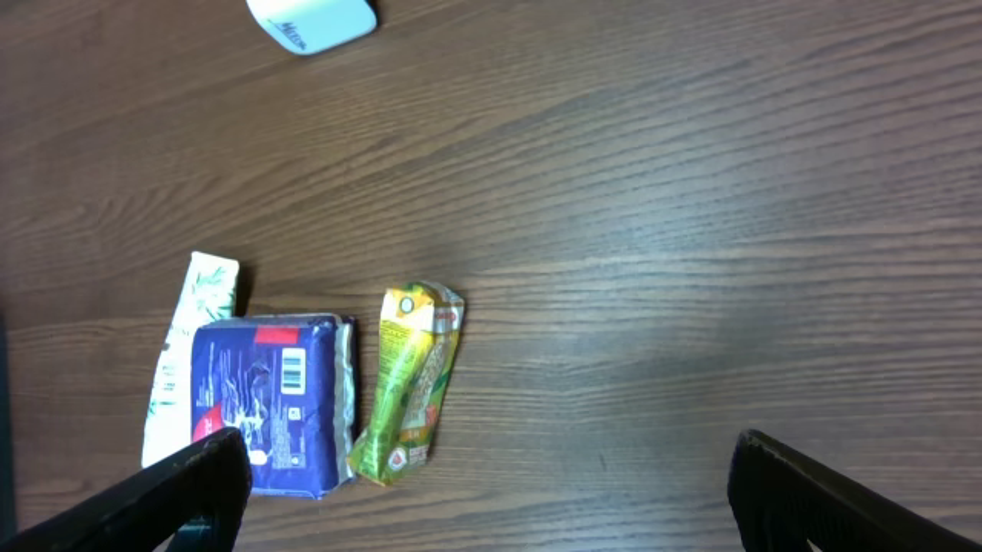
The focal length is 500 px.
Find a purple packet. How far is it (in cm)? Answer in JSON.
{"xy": [270, 361], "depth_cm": 37.0}
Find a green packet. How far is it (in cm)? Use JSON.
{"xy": [421, 307], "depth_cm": 33.3}
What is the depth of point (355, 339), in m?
0.413
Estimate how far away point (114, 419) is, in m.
0.495
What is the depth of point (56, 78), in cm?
55.2
